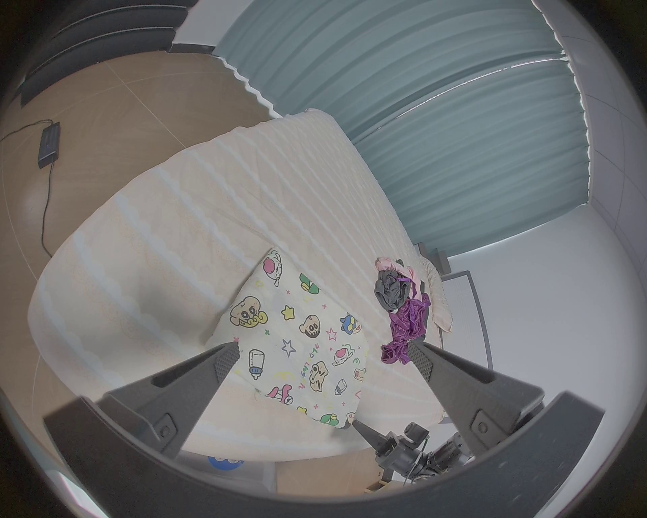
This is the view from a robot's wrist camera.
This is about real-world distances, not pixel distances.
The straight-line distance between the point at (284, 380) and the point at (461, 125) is 1.819 metres.
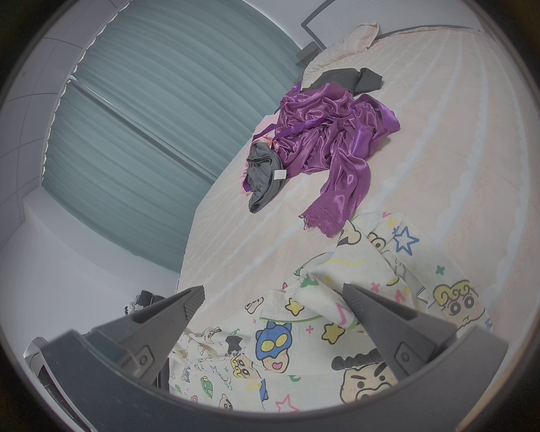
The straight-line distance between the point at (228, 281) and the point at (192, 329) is 0.204 metres.
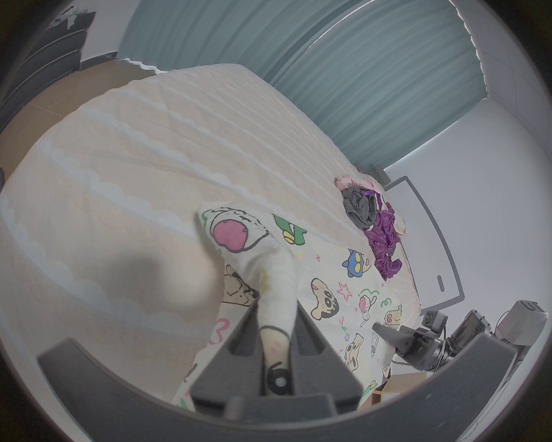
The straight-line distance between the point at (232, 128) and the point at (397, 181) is 2.021 metres.
